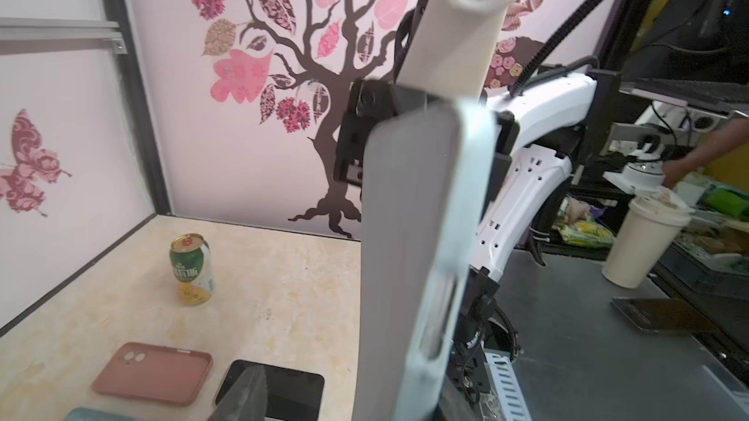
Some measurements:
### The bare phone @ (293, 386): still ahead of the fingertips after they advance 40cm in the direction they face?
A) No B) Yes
A) No

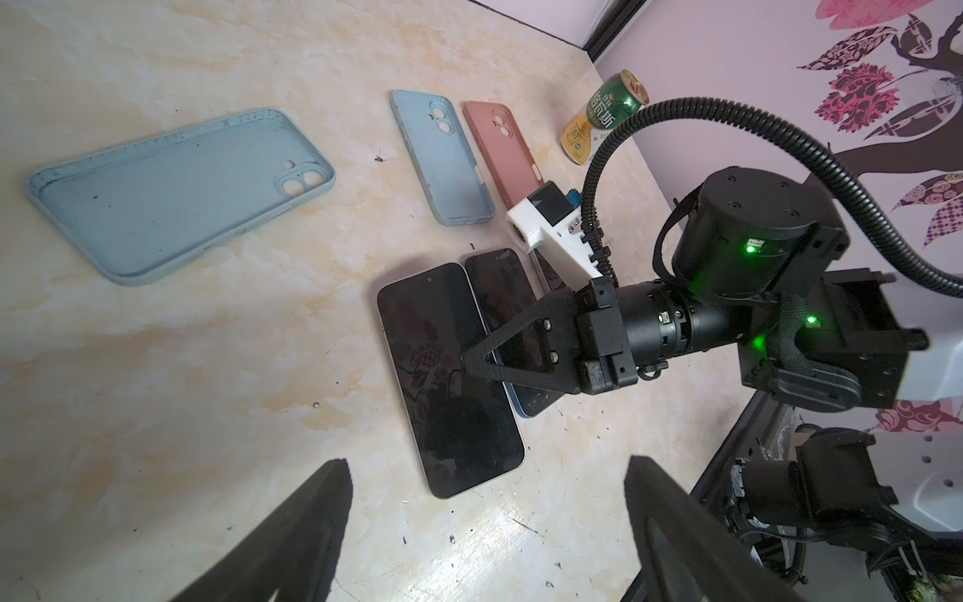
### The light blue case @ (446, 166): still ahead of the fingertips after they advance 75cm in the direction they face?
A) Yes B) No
B) No

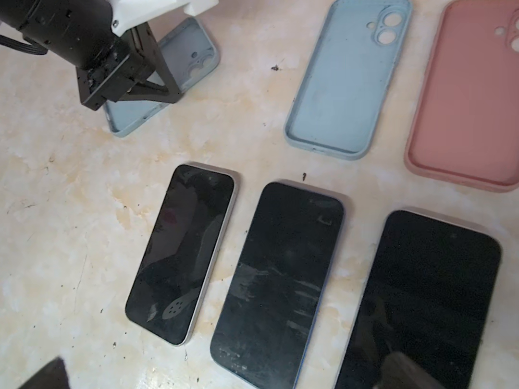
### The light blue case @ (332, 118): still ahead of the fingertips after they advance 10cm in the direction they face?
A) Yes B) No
A) Yes

